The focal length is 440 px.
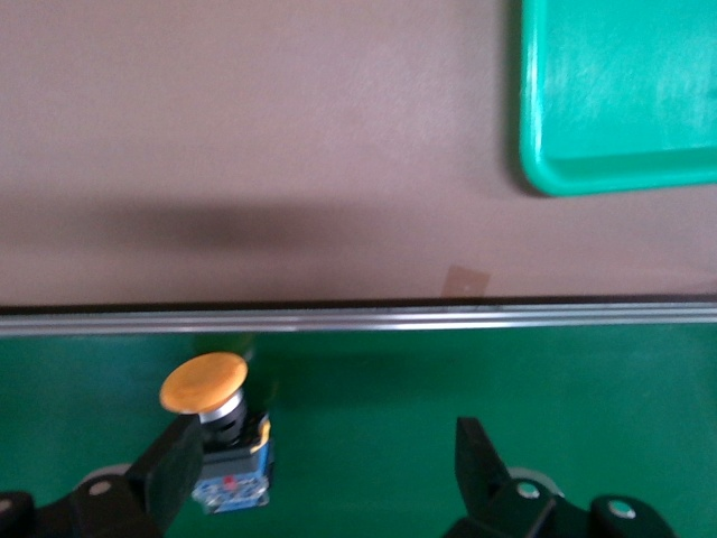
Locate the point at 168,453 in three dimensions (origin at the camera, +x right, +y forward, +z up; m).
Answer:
(-0.055, 0.123, -0.052)

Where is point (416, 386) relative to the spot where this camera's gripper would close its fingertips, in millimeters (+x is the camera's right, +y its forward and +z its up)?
(41, 73, -3)

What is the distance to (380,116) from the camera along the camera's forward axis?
0.864 ft

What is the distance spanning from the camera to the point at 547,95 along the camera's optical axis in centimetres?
26.4

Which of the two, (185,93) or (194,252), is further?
(194,252)

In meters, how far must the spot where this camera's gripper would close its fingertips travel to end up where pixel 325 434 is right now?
0.085

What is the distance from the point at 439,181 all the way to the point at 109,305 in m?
0.231

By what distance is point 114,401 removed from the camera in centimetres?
23.3

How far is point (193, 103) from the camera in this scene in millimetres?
256

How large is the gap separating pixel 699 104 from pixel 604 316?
15.6 cm

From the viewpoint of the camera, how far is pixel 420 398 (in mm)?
239

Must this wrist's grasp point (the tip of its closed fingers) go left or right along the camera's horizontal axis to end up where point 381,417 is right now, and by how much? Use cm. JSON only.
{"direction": "right", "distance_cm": 2.2}

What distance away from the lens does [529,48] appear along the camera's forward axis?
236 mm

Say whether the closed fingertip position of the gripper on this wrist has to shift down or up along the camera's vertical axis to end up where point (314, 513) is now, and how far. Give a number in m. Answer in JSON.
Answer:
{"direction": "down", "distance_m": 0.084}

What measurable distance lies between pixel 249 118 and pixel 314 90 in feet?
0.140

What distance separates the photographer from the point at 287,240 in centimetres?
28.1

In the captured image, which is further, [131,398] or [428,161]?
[428,161]

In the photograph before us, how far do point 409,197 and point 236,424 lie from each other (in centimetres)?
16.7

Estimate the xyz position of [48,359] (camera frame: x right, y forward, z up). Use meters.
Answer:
(-0.164, 0.226, -0.046)

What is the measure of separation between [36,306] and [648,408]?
1.262 ft

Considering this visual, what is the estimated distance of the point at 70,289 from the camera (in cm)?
28.1

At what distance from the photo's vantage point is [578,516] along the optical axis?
0.336 feet

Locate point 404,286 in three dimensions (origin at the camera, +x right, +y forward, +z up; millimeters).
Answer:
(29, 292, -10)

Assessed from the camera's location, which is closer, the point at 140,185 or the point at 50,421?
the point at 50,421

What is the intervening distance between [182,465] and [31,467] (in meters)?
0.176
